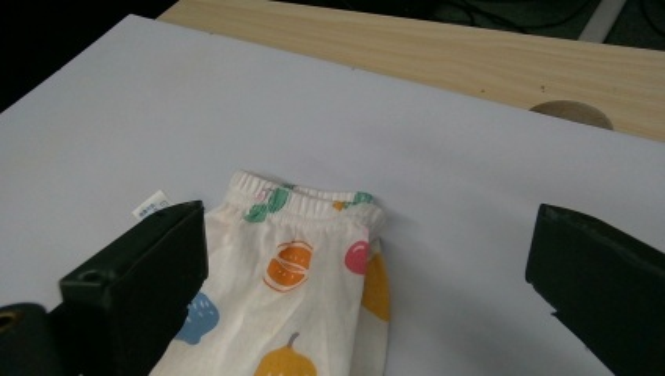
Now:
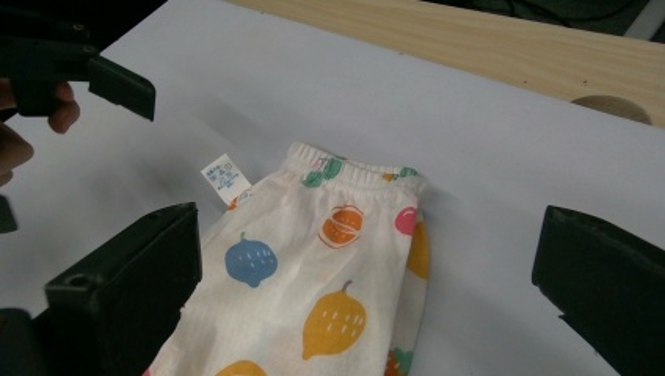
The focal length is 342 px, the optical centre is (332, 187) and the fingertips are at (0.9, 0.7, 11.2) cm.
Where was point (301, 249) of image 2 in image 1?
[246, 295]
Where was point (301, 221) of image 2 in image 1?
[244, 263]
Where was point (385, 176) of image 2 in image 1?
[335, 204]
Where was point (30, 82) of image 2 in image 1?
out of view
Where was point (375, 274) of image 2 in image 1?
[325, 324]
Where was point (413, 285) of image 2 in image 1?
[373, 329]
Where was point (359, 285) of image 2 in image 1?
[308, 338]
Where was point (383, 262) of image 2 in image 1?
[333, 309]
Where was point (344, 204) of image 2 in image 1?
[291, 239]
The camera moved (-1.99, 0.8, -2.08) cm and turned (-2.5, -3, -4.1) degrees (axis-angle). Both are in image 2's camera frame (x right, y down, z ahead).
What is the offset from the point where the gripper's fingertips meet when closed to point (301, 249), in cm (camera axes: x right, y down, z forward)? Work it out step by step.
Same point in image 1: (246, 295)
Lens distortion: small
With the camera's turn undone = (246, 295) rotated by (2.5, 3, 4.1) degrees = (259, 272)
Disparity in x = 259 - 301 = -42 px
Pixels from centre = 259 - 332 = -73 px
Depth = (focal length * move right - pixels from centre * move ahead) / disparity = (342 * (-1.99) - (-73) * (-2.08)) / (-42) = (-680.58 - 151.84) / (-42) = -832.42 / (-42) = 19.8 cm
Right of the camera = (x - centre x) * depth / focal length = (301 - 332) * 19.8 / 342 = -1.8 cm
Down from the camera = (y - centre y) * depth / focal length = (249 - 187) * 19.8 / 342 = 3.6 cm
From the fingertips = (right, down, depth) - fingertips = (-1.8, 3.6, 19.8) - (0.9, 0.7, 11.2) = (-2.7, 2.9, 8.6) cm
Between the fingers? no
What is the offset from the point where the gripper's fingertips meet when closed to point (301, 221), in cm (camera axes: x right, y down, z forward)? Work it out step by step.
Same point in image 1: (244, 263)
Lens distortion: small
With the camera's turn undone = (244, 263) rotated by (2.5, 3, 4.1) degrees = (259, 241)
Disparity in x = 259 - 301 = -42 px
Pixels from centre = 259 - 332 = -73 px
Depth = (focal length * move right - pixels from centre * move ahead) / disparity = (342 * (-1.99) - (-73) * (-2.08)) / (-42) = (-680.58 - 151.84) / (-42) = -832.42 / (-42) = 19.8 cm
Right of the camera = (x - centre x) * depth / focal length = (301 - 332) * 19.8 / 342 = -1.8 cm
Down from the camera = (y - centre y) * depth / focal length = (221 - 187) * 19.8 / 342 = 2.0 cm
From the fingertips = (right, down, depth) - fingertips = (-1.8, 2.0, 19.8) - (0.9, 0.7, 11.2) = (-2.7, 1.3, 8.6) cm
Between the fingers? no
